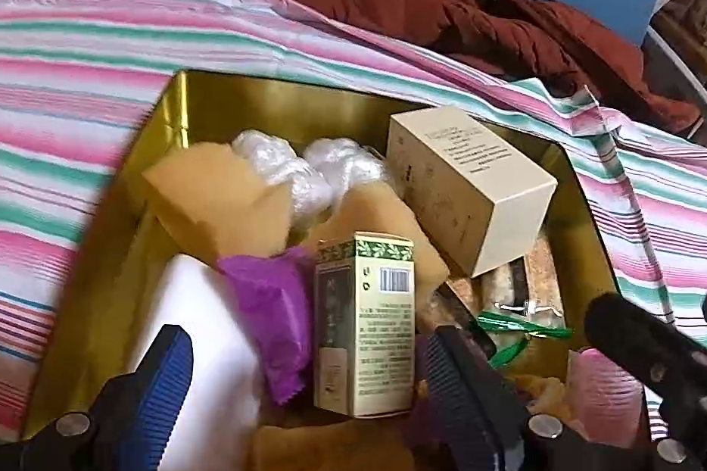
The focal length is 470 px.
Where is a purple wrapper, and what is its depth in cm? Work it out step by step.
Position in the image: (273, 316)
Opposite edges: (261, 257), (309, 378)
Size in pixels = √((309 − 261)² + (378 − 257)²) = 130 px
Real size ≈ 5.5 cm
Depth = focal length × real size ÷ size in pixels = 470 × 5.5 ÷ 130 = 19.9 cm
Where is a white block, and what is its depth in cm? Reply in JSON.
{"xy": [205, 361], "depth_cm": 18.1}
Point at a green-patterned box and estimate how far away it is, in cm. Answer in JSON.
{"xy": [368, 323], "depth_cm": 16.9}
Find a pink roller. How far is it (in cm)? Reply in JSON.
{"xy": [610, 399], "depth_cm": 16.7}
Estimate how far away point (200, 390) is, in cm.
17.4
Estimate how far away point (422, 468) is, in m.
0.164
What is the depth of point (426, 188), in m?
0.255
